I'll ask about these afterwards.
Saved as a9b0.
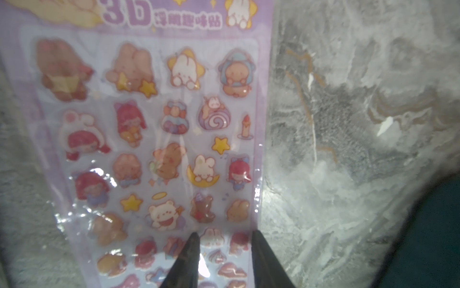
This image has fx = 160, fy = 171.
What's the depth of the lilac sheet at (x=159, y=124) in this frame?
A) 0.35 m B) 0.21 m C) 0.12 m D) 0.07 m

D)

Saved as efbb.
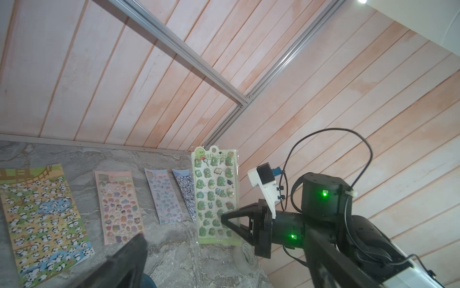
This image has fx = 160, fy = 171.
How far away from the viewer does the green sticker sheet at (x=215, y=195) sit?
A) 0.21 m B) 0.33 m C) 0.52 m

B)

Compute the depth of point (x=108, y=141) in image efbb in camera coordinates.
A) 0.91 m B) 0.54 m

B)

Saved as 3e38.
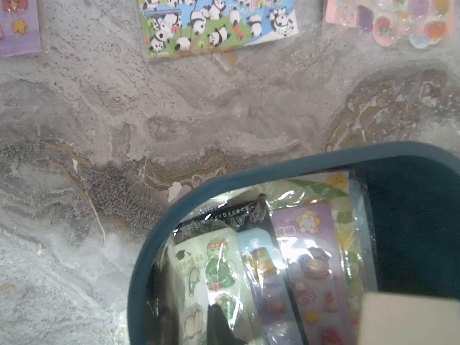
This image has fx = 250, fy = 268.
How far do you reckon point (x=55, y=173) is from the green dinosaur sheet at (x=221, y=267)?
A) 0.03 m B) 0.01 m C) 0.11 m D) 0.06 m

C)

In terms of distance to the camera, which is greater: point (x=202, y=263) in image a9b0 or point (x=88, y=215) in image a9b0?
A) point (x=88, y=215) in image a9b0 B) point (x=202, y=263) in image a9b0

B)

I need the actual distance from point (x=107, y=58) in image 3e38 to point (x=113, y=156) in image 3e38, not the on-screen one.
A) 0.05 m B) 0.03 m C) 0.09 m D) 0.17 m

A)

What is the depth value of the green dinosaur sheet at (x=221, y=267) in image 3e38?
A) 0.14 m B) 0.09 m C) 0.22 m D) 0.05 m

A)

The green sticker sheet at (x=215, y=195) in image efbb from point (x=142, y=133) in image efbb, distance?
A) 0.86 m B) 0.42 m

B)

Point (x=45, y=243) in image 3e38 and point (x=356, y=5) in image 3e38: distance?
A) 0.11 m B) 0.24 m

B)

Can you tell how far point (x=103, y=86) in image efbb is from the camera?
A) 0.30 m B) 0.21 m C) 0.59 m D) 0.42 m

D)

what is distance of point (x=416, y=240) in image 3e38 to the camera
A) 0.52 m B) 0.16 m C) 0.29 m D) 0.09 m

B)

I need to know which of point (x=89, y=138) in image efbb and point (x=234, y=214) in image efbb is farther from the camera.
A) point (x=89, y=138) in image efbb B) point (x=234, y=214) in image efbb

A)

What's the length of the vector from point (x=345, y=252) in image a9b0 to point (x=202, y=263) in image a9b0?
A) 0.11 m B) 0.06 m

A)

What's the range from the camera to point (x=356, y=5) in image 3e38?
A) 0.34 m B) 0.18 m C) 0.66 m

B)

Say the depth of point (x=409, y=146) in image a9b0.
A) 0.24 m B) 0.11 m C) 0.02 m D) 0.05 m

B)

